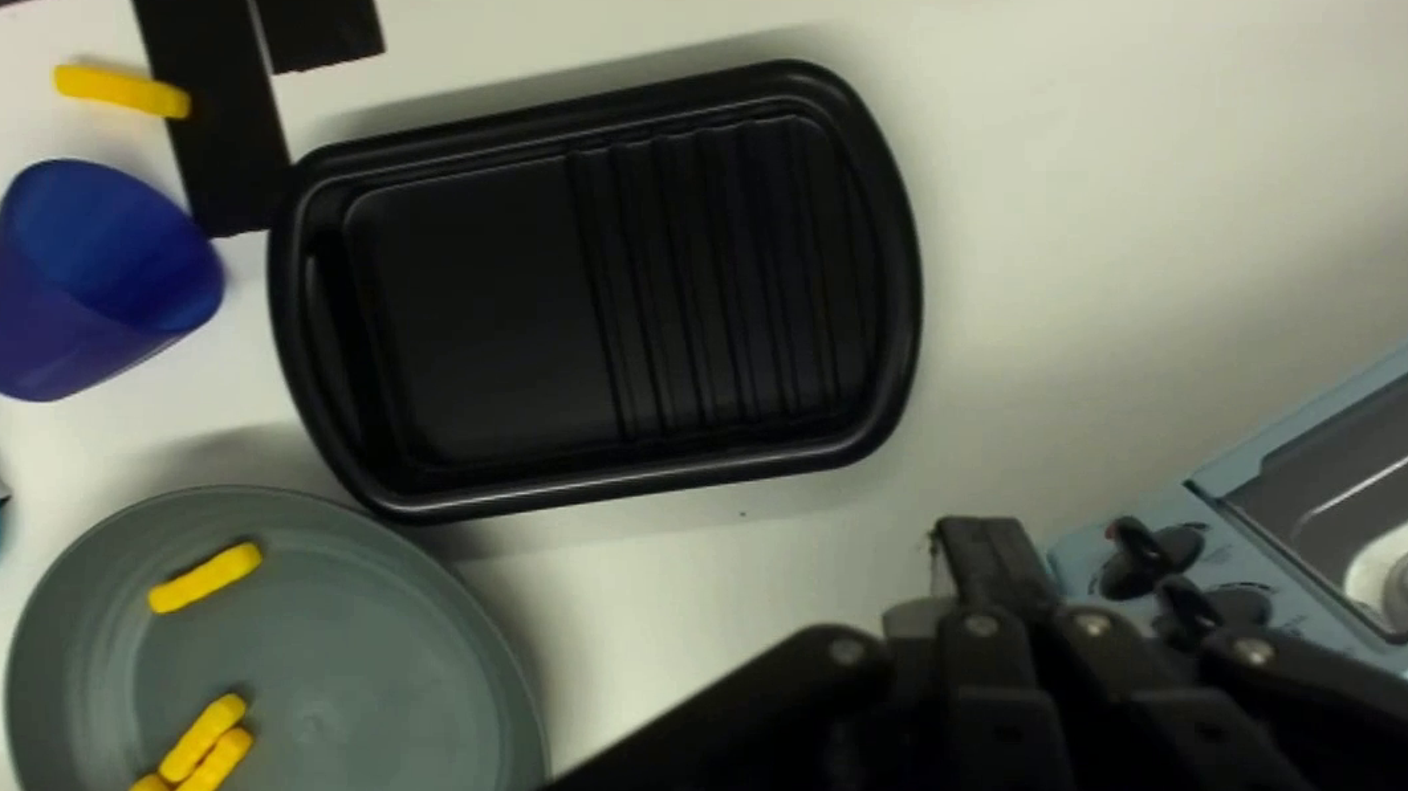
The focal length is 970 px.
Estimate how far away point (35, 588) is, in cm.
43.2
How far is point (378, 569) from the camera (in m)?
0.45
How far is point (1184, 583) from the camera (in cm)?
29.1
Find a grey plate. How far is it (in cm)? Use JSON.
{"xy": [358, 647], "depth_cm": 46.6}
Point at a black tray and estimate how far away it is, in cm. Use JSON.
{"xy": [594, 282], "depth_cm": 41.5}
